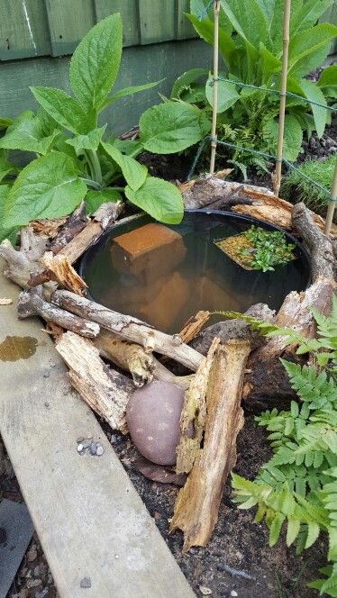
(1) What's the real length of the weathered tree branch located at x=130, y=329, longest dimension? Say it as you would aloud.
Solution: thirty-six centimetres
(2) How far does the camera sit from the large green leaf located at x=96, y=62? Say it as you would aloud.
Solution: one hundred seventy-seven centimetres
(3) What's the grasp width for the weathered tree branch located at x=130, y=329? Say it as you would aloud.
Solution: five centimetres
(4) What does the round rock located at x=156, y=421 measure lengthwise? Say it as you would aloud.
Solution: seventeen centimetres
(5) Does the round rock located at x=156, y=421 fit in 4 centimetres of space side to side?
Solution: no
(6) how wide would u say the large green leaf located at x=96, y=62 is
Say it as you would aloud.
Solution: fourteen centimetres
